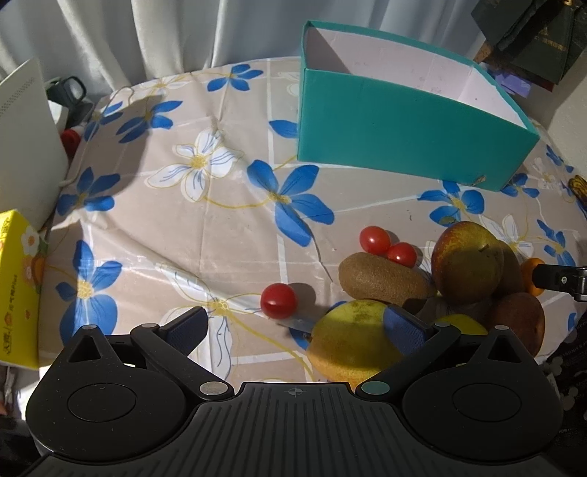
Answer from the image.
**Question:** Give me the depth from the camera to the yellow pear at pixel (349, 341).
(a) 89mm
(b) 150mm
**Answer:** b

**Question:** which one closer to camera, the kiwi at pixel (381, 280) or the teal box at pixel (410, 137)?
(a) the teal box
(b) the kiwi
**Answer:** b

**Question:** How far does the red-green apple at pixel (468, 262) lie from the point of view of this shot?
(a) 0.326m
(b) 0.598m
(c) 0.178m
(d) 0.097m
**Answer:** c

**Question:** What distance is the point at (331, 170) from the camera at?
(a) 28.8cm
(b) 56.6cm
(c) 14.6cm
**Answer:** a

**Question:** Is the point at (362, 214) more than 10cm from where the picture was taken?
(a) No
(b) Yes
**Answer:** b

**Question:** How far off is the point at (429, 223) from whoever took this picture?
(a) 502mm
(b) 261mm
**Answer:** b

